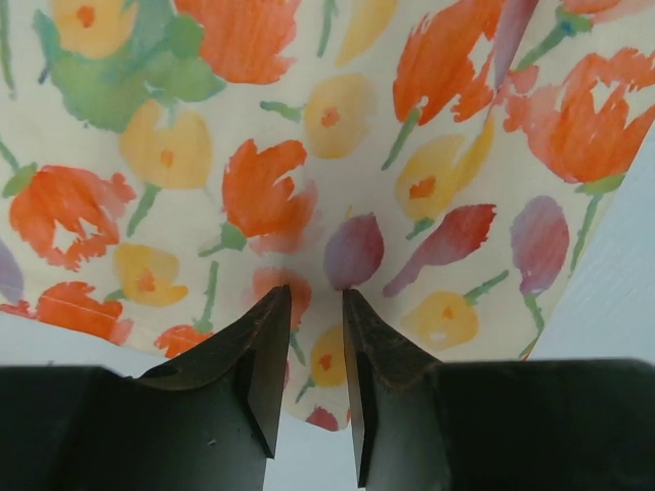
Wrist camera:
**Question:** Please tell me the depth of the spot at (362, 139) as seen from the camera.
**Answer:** 130 mm

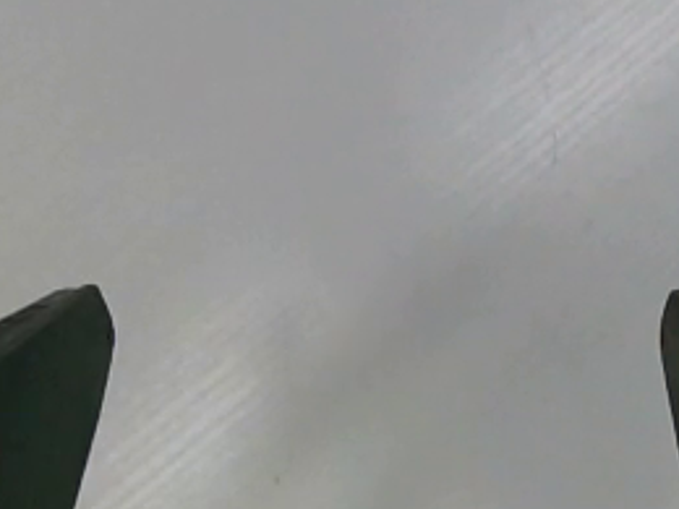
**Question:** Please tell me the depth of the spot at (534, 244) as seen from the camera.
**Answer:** 365 mm

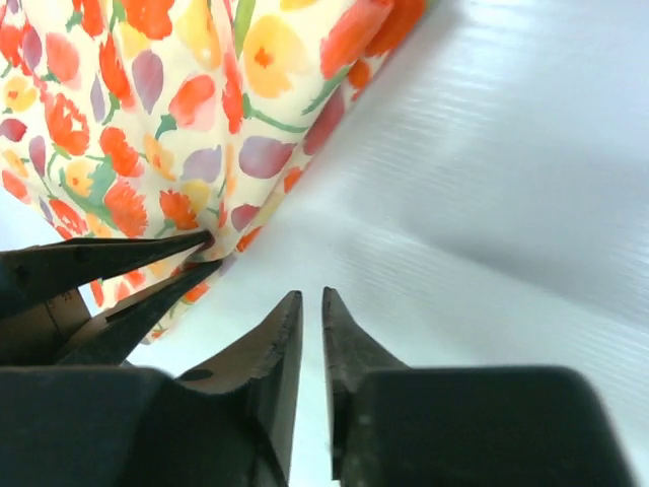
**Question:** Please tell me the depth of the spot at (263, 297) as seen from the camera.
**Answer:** 249 mm

